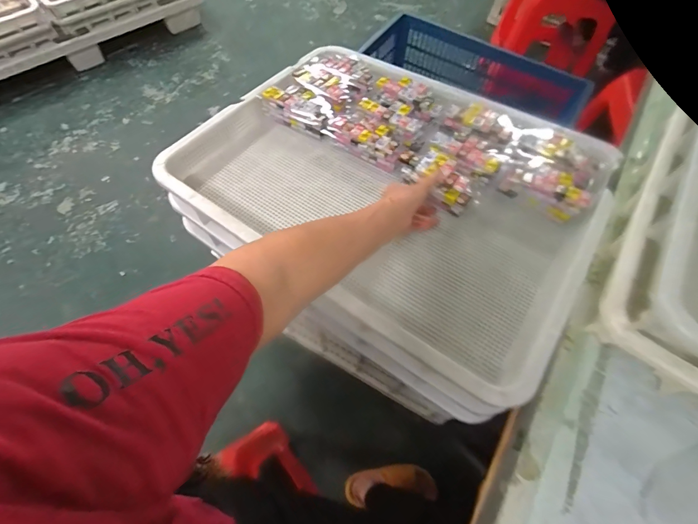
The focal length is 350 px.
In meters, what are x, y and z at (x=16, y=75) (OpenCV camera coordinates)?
(-1.492, -0.837, 1.581)

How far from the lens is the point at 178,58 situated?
1819 mm

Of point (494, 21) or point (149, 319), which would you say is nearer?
point (149, 319)

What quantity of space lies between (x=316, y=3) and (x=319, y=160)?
1.936 meters

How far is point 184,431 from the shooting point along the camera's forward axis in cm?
18.4

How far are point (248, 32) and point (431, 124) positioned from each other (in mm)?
1694

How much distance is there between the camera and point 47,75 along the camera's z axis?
5.450 feet

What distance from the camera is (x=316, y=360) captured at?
3.675ft

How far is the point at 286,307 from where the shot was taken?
0.973 feet

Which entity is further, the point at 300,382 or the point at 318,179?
the point at 300,382

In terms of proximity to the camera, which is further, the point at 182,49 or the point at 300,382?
the point at 182,49

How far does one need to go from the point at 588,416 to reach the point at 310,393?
2.686ft

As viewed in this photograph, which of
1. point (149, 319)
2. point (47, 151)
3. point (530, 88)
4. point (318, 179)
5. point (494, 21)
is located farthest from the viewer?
point (494, 21)

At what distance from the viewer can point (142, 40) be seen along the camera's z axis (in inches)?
69.99

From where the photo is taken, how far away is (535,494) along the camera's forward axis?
0.367 m

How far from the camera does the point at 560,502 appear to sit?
366 mm

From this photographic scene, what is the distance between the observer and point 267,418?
103.3 centimetres

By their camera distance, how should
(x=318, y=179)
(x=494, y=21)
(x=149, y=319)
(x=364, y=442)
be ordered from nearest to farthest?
1. (x=149, y=319)
2. (x=318, y=179)
3. (x=364, y=442)
4. (x=494, y=21)

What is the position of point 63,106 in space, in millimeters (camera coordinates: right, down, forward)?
(-1302, -708, 1605)

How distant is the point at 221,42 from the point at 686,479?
2287 mm

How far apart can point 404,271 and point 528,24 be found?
1.499 metres

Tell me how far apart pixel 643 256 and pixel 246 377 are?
959 millimetres

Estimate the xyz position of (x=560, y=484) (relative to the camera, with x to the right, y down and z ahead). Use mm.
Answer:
(225, 237, 375)
